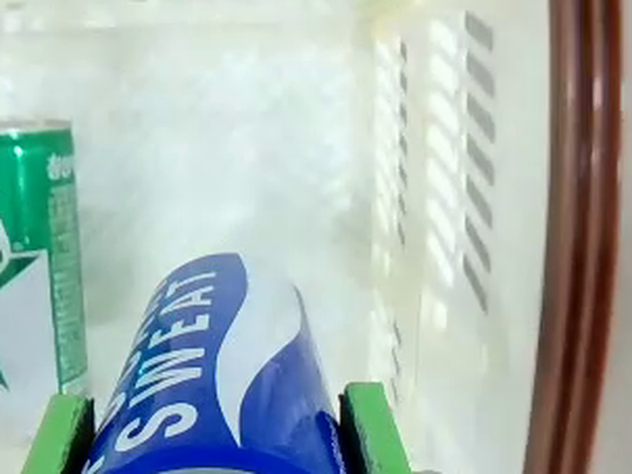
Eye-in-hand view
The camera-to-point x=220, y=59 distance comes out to 32 cm.
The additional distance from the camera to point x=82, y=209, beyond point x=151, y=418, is 21 cm.
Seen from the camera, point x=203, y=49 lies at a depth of 32 cm.
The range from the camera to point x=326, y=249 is 34 cm.
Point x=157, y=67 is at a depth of 32 cm.
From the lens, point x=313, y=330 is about 35 cm away.
